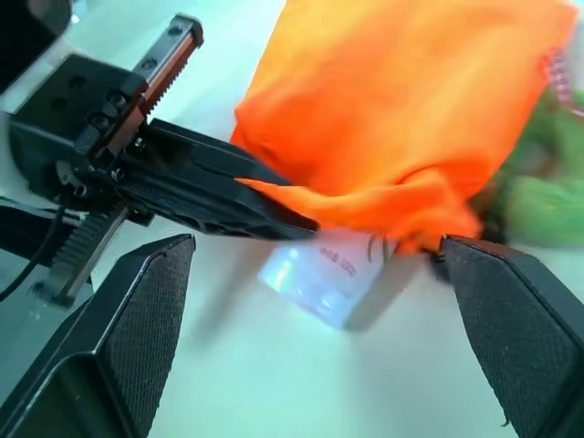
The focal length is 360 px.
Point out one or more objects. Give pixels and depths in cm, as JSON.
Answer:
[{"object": "green tassel", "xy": [547, 195], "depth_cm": 12.5}, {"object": "white tube", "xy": [321, 275], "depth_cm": 13.9}]

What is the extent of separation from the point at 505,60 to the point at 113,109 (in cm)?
14.2

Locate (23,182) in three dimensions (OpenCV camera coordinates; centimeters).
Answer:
(-9.4, -1.3, 12.7)

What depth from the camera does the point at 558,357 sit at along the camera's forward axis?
2.29 inches

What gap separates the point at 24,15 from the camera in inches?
3.91

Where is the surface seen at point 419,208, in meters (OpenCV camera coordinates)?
(0.042, -0.003, 0.115)

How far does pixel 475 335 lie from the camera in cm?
8.4

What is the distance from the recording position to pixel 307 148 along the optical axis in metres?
0.151

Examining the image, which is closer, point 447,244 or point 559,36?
point 447,244

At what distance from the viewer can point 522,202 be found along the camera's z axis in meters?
0.128

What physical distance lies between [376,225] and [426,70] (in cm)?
7.6

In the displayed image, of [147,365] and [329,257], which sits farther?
[329,257]

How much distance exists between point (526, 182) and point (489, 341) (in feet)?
0.255

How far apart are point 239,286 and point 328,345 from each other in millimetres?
53

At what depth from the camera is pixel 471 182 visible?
0.122m

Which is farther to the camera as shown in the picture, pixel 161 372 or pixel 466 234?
pixel 466 234

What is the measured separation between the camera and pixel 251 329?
16.6 centimetres

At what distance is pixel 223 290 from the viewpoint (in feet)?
0.591
